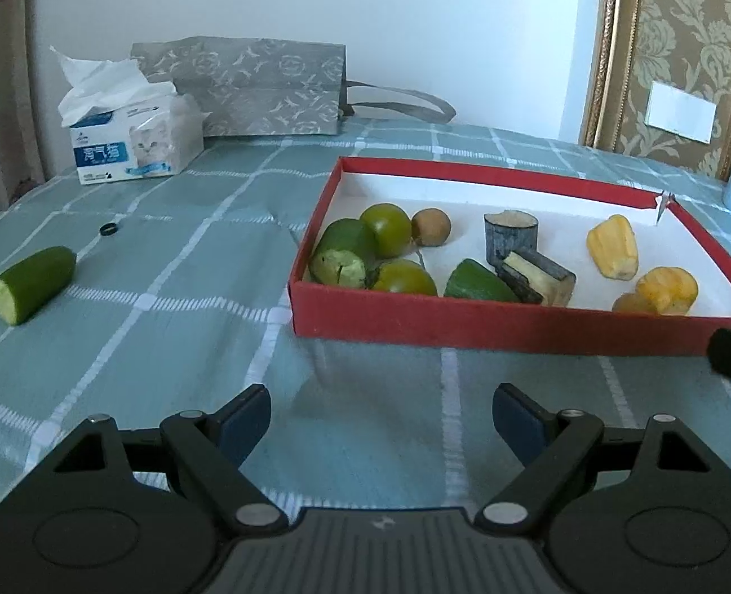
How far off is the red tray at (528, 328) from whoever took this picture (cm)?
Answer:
19.5
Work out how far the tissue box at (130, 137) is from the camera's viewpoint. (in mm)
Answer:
365
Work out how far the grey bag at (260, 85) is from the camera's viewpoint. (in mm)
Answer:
471
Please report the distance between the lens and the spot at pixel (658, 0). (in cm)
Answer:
48.0
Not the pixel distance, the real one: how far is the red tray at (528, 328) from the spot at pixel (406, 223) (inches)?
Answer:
4.2
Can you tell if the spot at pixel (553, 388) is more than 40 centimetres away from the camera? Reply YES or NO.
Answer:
NO
